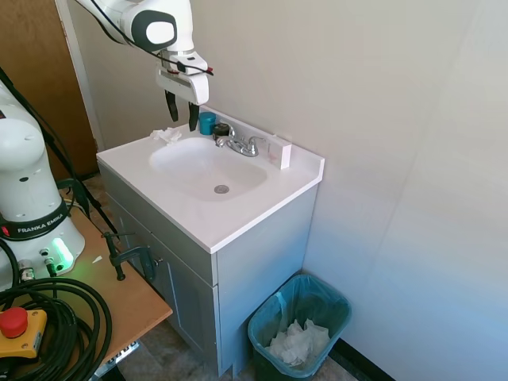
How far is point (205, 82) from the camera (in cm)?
79.7
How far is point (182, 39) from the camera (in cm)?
75.8
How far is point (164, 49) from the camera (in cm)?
77.1
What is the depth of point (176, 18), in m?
0.71
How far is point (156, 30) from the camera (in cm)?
68.5
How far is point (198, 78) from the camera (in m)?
0.78
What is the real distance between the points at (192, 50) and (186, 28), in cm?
5.4
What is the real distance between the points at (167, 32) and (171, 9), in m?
0.05
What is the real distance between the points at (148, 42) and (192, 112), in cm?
21.4
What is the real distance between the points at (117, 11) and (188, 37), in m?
0.16
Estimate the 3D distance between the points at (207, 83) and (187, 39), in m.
0.11
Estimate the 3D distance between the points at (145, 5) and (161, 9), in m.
0.03
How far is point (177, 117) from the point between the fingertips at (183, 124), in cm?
4.1
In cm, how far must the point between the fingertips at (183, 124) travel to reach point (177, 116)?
4.1
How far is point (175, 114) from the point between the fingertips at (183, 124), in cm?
4.3
